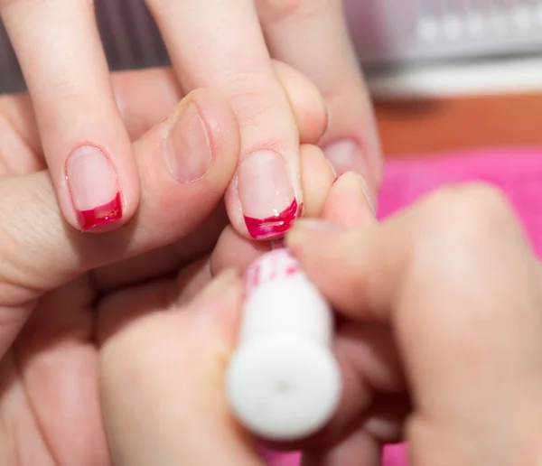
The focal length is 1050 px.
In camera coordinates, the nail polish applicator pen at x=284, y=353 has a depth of 15 cm.
